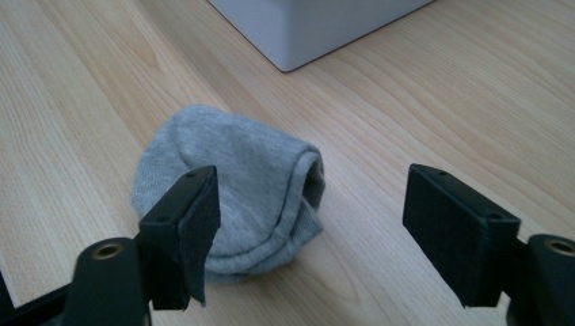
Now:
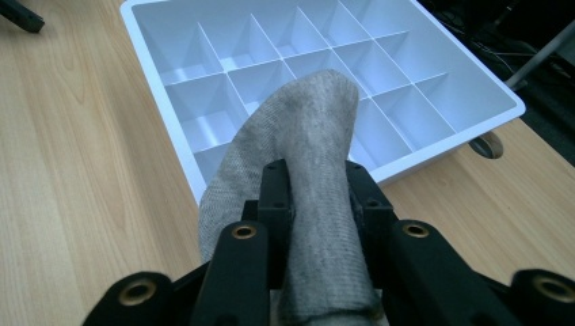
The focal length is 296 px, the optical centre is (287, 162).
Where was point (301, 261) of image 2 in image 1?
moved
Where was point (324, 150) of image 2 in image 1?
moved
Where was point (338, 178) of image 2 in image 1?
moved
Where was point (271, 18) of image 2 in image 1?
out of view
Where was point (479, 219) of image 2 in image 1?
[551, 16]
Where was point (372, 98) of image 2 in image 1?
out of view
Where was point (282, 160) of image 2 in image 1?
moved
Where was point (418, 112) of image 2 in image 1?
out of view
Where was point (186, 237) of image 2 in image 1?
[229, 65]
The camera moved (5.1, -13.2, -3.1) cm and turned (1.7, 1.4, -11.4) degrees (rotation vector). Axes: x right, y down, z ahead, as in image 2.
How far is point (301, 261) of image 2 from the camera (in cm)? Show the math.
Same point in image 1: it moved, so can't triangulate
Depth by eye ≈ 7.0 cm
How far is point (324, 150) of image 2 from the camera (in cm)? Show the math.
Same point in image 1: it moved, so can't triangulate
Depth by eye ≈ 8.9 cm
